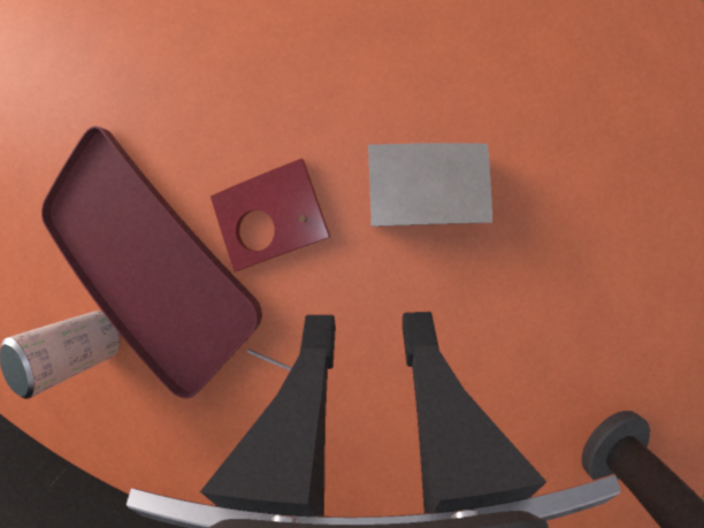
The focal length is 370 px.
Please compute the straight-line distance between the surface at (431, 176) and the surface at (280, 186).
approximately 12.5 cm
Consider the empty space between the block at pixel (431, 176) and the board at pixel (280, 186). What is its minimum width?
approximately 3.6 cm
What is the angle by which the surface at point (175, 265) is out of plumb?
approximately 90°
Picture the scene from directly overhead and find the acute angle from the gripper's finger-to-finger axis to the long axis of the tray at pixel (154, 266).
approximately 46°
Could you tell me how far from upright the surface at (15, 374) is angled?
approximately 90°
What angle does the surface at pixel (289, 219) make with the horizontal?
approximately 0°
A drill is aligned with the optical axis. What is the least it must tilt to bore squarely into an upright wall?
approximately 84°
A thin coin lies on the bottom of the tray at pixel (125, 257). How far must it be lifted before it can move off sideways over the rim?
approximately 1.4 cm
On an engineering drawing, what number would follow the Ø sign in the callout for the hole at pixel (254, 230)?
approximately 3.5 cm
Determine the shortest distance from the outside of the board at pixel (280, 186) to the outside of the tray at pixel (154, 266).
approximately 0.6 cm
